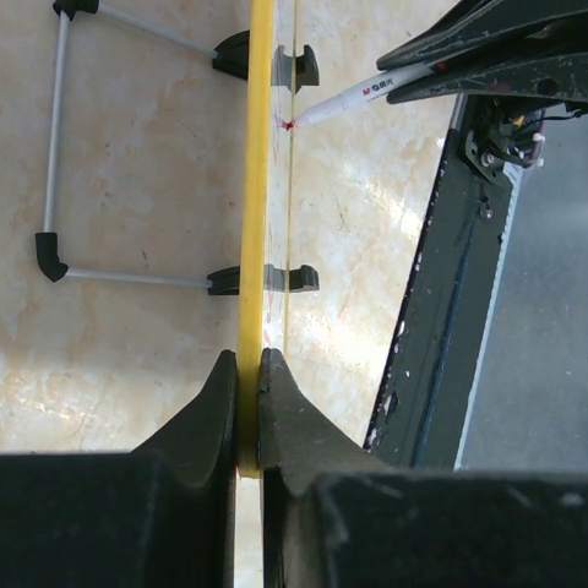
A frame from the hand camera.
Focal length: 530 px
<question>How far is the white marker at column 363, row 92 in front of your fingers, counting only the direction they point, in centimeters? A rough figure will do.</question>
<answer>17 centimeters</answer>
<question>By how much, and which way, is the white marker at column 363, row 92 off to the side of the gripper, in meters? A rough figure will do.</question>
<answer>Right 0.06 meters</answer>
